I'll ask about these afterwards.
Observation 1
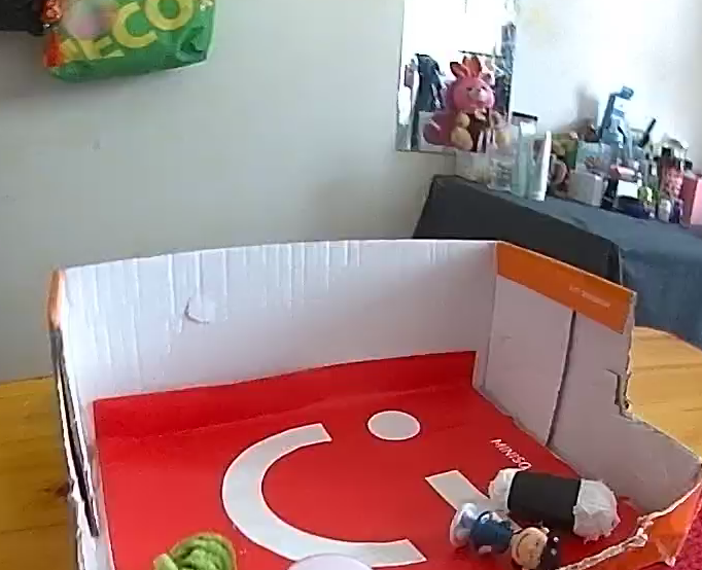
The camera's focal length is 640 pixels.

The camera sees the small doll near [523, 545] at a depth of 10 inches.
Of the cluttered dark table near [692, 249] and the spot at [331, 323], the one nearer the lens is the spot at [331, 323].
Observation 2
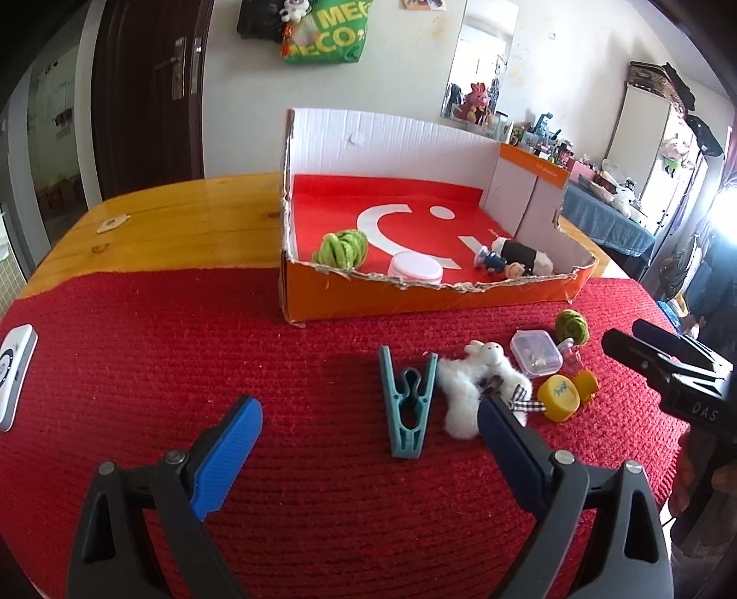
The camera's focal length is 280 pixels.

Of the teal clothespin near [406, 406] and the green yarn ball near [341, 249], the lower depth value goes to the teal clothespin.
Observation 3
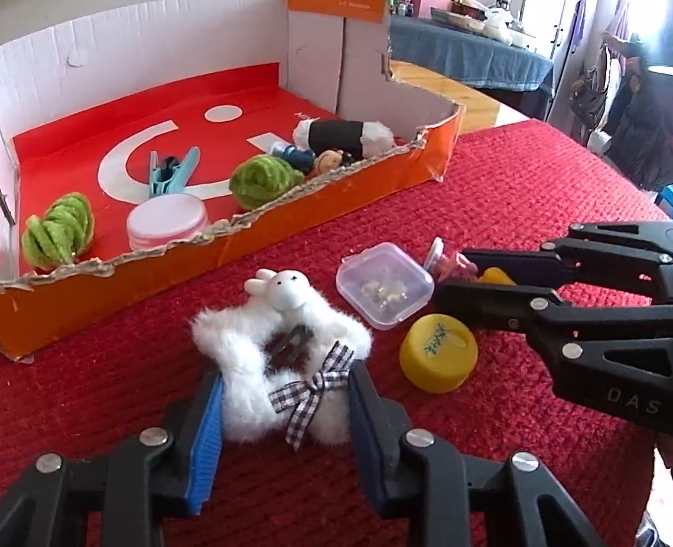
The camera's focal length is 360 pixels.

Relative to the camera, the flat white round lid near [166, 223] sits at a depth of 6 inches.
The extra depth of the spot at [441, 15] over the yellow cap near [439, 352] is 36 inches.
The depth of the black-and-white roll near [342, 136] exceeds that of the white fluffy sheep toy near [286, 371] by 4 inches.
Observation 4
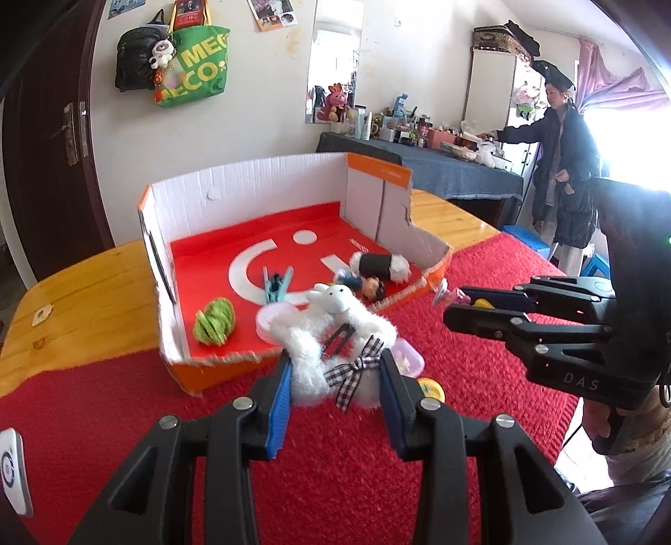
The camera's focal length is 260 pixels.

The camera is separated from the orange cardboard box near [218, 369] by 6 inches.
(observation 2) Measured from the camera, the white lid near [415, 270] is 7 inches away.
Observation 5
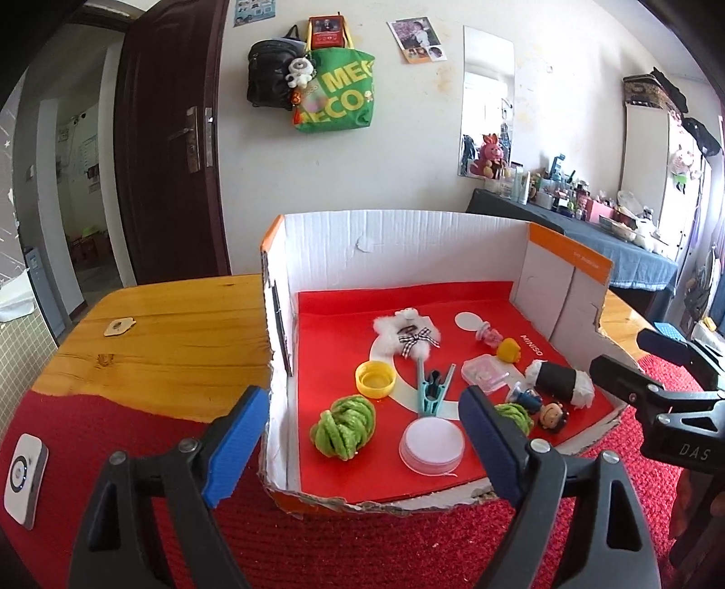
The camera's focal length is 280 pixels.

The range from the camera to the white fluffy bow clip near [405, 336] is 9 inches.
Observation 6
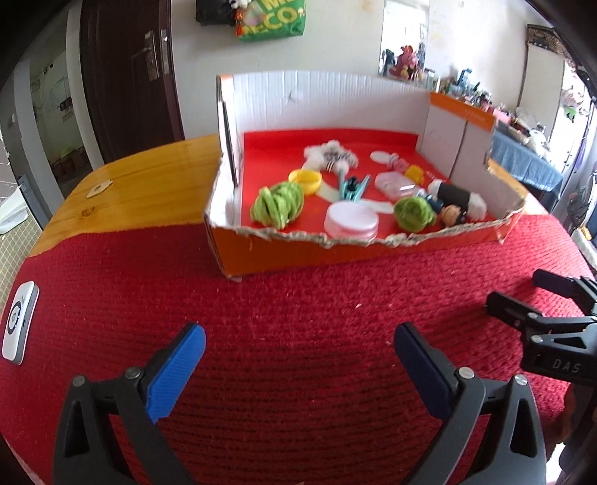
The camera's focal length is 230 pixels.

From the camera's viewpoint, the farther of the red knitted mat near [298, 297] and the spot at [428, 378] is the red knitted mat near [298, 297].
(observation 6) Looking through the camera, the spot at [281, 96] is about 9 inches away.
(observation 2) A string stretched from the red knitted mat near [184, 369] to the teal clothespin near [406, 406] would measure 5 inches.
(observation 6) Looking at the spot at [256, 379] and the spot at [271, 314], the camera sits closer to the spot at [256, 379].
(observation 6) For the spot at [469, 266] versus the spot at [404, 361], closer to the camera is the spot at [404, 361].
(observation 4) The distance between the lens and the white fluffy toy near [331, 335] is 5 inches.
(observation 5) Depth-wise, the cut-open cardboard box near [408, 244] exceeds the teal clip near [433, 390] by 3 inches.
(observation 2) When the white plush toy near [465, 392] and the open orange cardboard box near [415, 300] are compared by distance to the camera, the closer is the white plush toy.
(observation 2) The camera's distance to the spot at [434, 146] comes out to 12 inches.
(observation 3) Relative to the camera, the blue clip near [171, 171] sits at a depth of 7 inches.
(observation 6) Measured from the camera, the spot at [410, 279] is 6 inches away.
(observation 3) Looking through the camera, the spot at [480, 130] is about 13 inches away.
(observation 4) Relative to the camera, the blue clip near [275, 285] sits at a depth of 10 inches.
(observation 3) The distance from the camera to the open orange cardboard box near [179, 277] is 5 inches.
